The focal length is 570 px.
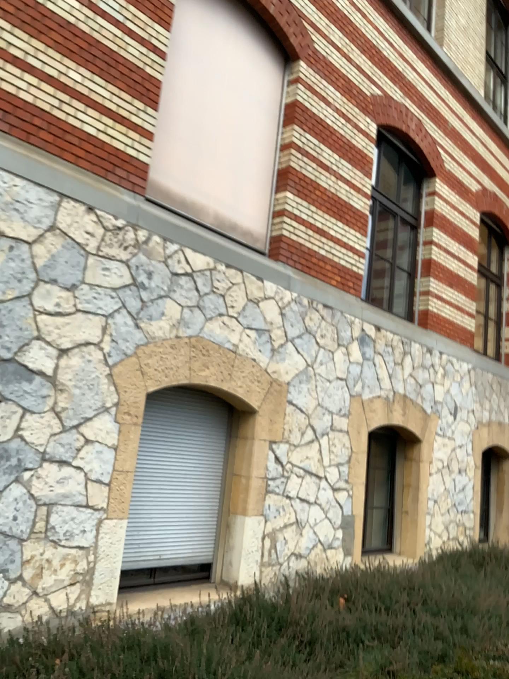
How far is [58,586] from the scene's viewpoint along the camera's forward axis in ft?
12.7

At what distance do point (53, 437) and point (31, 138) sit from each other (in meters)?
2.14

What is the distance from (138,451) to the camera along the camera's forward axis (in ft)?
15.7

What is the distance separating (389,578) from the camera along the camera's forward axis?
4418mm

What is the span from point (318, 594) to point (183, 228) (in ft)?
10.1

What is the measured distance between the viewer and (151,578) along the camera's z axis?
194 inches

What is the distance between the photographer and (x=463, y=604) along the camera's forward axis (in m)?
3.96

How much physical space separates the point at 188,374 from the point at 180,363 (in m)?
0.12

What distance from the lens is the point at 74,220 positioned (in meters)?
4.17

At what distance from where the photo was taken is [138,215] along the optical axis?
182 inches

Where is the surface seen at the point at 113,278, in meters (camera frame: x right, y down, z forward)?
(-1.08, -0.42, 4.39)

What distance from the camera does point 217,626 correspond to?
3.08 metres

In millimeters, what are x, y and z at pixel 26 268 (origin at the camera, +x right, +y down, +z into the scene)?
(-1558, -441, 3893)

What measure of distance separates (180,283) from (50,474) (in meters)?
1.86

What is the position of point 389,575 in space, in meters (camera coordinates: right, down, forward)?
(1.08, 1.93, 4.50)

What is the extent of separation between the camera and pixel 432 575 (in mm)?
4566

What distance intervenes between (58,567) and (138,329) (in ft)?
5.96

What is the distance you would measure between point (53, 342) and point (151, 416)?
1.23 m
